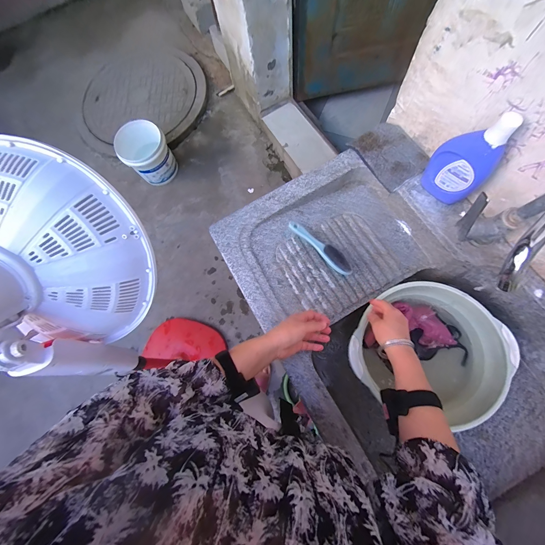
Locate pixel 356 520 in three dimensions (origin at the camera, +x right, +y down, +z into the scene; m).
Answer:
(0.084, 0.249, 0.263)

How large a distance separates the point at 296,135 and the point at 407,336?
4.191 ft

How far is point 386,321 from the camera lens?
48.4cm

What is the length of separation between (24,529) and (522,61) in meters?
0.77

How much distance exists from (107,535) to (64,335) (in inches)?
21.43

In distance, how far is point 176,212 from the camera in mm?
1540

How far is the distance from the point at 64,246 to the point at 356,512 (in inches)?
23.85

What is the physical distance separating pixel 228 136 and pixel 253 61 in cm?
48.0

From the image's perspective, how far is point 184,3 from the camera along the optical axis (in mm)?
1729

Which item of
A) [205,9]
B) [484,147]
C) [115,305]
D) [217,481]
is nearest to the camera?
[217,481]

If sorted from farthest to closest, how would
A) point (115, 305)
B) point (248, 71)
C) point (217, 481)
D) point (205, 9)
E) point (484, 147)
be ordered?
1. point (205, 9)
2. point (248, 71)
3. point (115, 305)
4. point (484, 147)
5. point (217, 481)

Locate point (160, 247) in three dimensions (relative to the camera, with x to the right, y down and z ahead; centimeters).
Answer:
(-63.5, -14.0, 148.0)

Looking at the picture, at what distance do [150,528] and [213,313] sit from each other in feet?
3.94

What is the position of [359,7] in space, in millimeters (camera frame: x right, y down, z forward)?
(370, -1131, 1119)

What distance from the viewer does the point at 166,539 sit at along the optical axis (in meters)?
0.20

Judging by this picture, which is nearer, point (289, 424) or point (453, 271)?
point (289, 424)

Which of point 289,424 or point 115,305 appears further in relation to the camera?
point 115,305

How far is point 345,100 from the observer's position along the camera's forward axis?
1539 mm

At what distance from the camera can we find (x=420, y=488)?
0.946ft

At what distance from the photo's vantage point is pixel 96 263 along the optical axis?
52.5cm

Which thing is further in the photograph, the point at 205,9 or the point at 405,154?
the point at 205,9

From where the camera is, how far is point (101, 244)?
1.706 feet

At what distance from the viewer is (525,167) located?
463 mm
